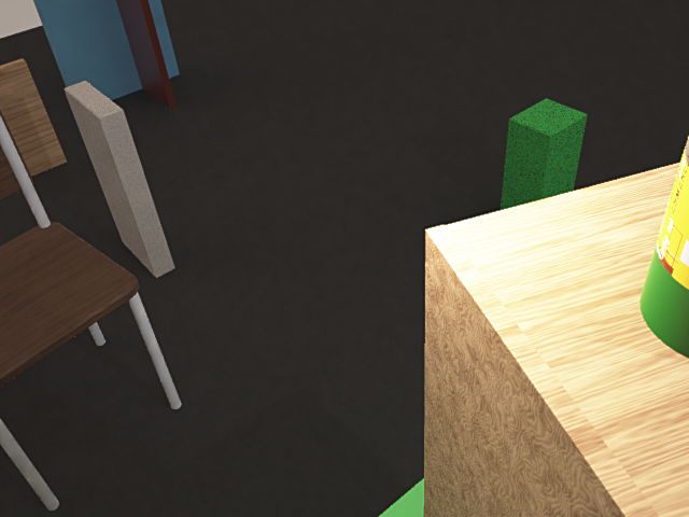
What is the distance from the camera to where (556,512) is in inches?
13.17

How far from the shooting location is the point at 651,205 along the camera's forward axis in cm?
42.0

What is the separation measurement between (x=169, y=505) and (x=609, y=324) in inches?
58.12

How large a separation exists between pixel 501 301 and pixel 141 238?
74.99 inches

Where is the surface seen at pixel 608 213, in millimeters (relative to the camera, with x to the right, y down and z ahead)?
(168, -28, 416)

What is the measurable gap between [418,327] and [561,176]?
67.3cm

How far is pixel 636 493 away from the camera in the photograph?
0.274 metres

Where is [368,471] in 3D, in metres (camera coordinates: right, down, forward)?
(0.060, 0.525, 1.618)

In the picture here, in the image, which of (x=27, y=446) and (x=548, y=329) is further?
(x=27, y=446)

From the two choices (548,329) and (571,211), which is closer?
(548,329)

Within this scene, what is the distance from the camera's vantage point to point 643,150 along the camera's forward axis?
258.9 cm

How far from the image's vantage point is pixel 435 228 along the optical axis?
417 mm

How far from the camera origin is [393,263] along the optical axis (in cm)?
219.4

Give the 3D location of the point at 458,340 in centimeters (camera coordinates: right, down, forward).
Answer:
(7.2, 5.2, 41.3)

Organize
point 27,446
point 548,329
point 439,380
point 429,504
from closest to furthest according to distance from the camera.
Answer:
point 548,329
point 439,380
point 429,504
point 27,446

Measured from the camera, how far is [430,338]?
1.547 ft

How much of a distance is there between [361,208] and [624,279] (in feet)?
6.827

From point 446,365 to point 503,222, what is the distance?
10.7 cm

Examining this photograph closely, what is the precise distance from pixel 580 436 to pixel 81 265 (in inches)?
58.44

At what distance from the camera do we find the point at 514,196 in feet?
7.082

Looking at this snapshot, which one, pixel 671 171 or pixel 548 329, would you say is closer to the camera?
pixel 548 329

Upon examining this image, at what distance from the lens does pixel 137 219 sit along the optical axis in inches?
81.24

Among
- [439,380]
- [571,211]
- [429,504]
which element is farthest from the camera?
[429,504]
